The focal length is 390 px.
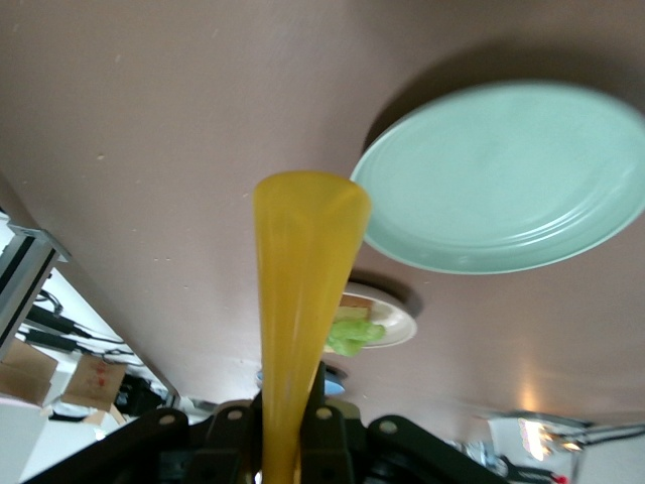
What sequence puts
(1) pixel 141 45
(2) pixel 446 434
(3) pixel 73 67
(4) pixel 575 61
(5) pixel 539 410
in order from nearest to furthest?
(4) pixel 575 61 < (1) pixel 141 45 < (3) pixel 73 67 < (5) pixel 539 410 < (2) pixel 446 434

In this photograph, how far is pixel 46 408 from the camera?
107.8cm

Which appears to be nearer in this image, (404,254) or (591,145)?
(591,145)

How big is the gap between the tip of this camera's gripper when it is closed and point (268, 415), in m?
0.05

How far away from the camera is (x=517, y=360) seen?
2.032 feet

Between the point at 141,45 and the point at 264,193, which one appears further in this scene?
the point at 141,45

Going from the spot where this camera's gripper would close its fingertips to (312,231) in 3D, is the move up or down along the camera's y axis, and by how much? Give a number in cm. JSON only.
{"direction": "up", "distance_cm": 6.4}

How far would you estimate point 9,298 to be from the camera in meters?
0.43

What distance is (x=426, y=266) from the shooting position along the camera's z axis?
360 millimetres

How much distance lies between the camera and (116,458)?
0.10 meters

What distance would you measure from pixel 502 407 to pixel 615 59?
90.1cm

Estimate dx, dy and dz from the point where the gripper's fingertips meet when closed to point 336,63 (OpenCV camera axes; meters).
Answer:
(0.017, -0.165, 0.063)

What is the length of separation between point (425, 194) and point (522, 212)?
78mm

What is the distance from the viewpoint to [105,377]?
1.12m

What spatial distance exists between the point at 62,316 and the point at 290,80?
802 millimetres

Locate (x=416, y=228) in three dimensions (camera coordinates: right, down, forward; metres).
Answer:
(0.080, -0.013, 0.340)

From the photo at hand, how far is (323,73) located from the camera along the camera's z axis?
0.23m

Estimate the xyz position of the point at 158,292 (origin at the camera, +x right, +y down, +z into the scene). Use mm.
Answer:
(-253, 75, 592)

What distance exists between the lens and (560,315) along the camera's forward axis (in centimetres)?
46.3

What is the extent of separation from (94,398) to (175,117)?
1.10m

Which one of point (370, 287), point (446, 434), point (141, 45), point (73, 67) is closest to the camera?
point (141, 45)

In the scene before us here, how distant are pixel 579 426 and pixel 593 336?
22.80 inches

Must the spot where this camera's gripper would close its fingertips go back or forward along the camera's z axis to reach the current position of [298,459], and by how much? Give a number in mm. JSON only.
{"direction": "back", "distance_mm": 53}

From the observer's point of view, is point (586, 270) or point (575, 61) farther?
point (586, 270)

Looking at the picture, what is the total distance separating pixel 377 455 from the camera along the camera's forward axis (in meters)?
0.11

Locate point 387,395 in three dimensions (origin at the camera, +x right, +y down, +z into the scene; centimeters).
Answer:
(15.7, 38.4, 98.0)

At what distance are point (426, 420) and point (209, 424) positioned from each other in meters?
1.26
